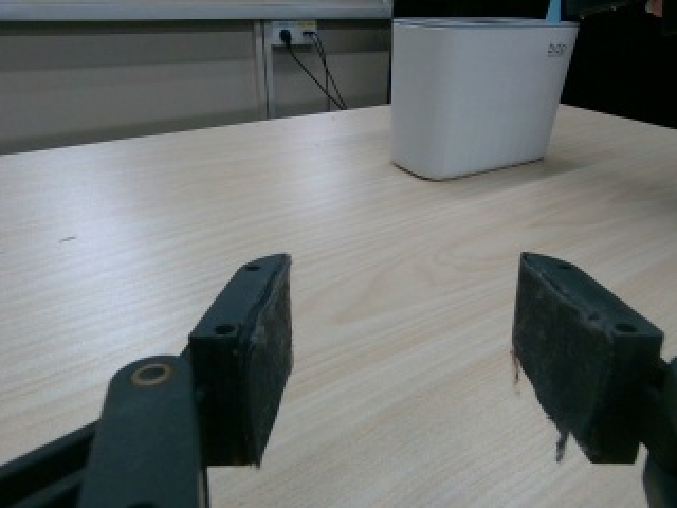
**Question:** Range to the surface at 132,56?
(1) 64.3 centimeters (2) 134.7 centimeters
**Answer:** (2) 134.7 centimeters

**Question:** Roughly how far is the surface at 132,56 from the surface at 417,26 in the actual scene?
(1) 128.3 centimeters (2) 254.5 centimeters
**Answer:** (1) 128.3 centimeters

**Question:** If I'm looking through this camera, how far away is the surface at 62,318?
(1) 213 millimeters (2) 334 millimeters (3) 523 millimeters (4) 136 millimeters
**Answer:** (1) 213 millimeters

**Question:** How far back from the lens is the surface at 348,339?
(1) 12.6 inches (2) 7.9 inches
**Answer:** (2) 7.9 inches

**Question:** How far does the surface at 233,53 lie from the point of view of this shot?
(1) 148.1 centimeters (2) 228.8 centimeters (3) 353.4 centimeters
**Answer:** (1) 148.1 centimeters

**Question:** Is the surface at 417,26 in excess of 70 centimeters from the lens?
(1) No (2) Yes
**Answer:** (1) No

